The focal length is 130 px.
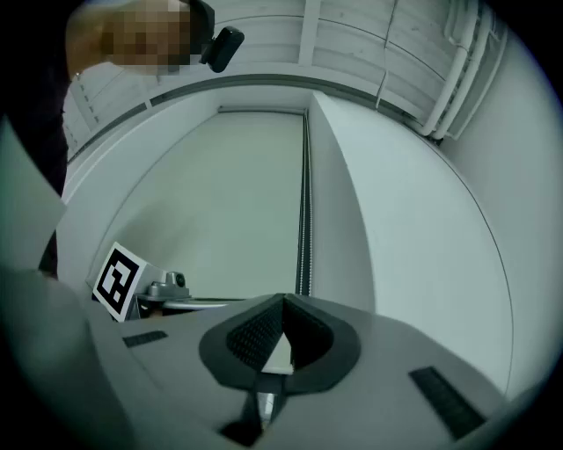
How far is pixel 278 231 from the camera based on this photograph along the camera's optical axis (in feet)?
1.184

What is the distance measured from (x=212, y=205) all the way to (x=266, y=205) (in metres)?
0.171

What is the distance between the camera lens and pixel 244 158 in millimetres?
513

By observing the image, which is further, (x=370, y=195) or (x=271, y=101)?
(x=271, y=101)

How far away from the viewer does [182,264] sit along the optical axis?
0.285 metres

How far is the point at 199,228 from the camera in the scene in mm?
341

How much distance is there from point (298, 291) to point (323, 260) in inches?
4.08

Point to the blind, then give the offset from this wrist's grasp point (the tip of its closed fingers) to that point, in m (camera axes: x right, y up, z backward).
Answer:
(221, 192), offset (-0.196, 0.158, -0.303)

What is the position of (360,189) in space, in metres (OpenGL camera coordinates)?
(0.102, 0.047, -0.158)

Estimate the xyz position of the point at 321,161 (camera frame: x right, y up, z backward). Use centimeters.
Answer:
(11.5, 18.8, -36.4)

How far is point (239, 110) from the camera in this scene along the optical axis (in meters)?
0.838

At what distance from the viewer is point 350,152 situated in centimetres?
21.0

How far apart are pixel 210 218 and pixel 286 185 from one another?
0.268 m

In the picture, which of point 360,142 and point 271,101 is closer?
point 360,142

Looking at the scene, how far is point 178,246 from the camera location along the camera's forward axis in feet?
1.005

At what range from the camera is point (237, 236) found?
34.0 centimetres

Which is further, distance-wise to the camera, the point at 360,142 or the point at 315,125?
the point at 315,125

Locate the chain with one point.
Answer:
[305,219]

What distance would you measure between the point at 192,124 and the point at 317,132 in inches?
31.77
